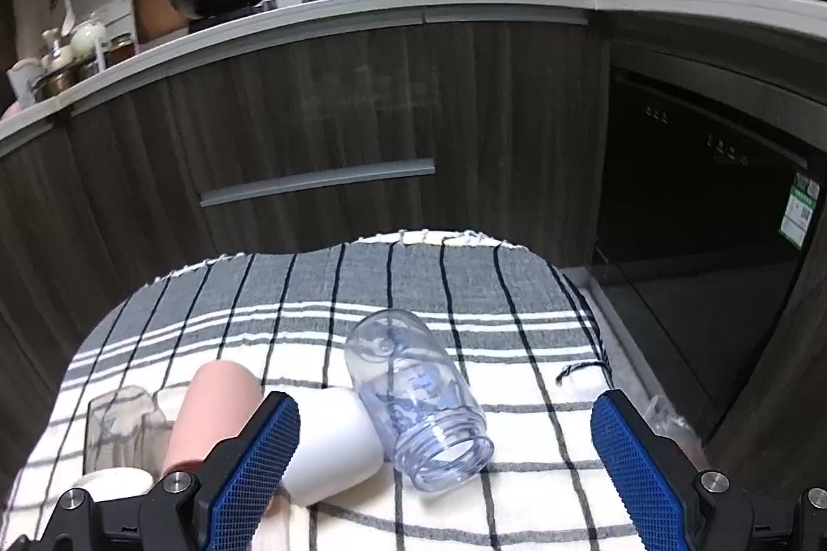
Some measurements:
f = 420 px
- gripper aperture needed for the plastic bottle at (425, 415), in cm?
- Best guess: 6.2 cm.
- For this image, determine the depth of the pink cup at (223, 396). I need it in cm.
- Its depth is about 24.3 cm.
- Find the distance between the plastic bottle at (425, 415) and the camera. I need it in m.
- Depth: 0.233 m.
